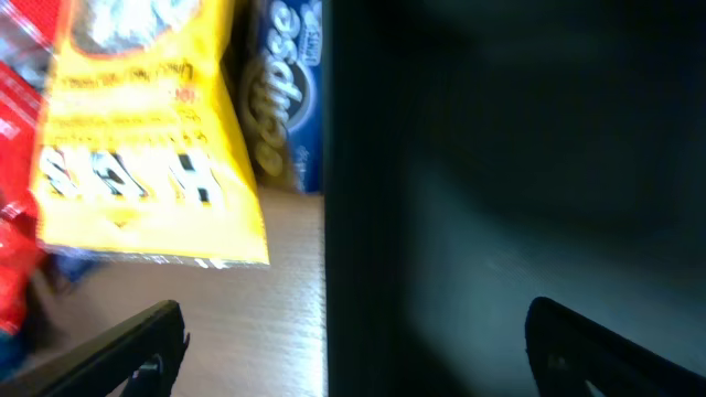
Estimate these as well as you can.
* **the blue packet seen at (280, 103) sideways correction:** 0.026 m to the left.
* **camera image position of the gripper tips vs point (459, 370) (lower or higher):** Higher.
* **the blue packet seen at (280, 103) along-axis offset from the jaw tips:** 0.064 m.
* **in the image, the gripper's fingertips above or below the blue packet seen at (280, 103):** Below.
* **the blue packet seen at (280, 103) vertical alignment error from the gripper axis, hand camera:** 0.047 m up.
